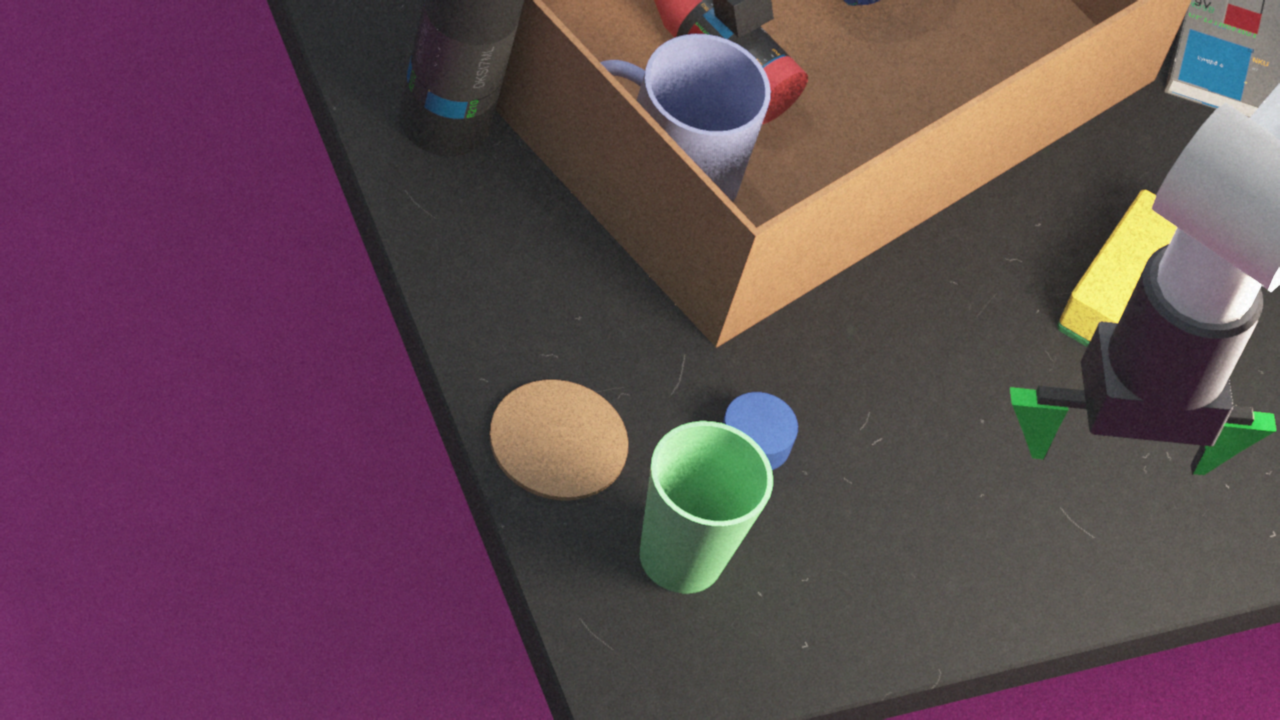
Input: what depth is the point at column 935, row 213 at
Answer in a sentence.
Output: In this image, the depth of the point at column 935, row 213 is roughly 279 centimeters.
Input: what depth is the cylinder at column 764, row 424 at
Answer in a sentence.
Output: In this image, the depth of the cylinder at column 764, row 424 is roughly 265 centimeters.
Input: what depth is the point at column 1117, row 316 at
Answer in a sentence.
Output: In this image, the depth of the point at column 1117, row 316 is roughly 272 centimeters.
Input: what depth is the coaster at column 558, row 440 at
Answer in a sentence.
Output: In this image, the depth of the coaster at column 558, row 440 is roughly 263 centimeters.
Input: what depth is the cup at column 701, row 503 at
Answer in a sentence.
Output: In this image, the depth of the cup at column 701, row 503 is roughly 260 centimeters.
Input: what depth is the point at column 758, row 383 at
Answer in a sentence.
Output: In this image, the depth of the point at column 758, row 383 is roughly 269 centimeters.
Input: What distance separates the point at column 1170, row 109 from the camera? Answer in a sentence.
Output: The point at column 1170, row 109 lies at roughly 288 centimeters from the camera.
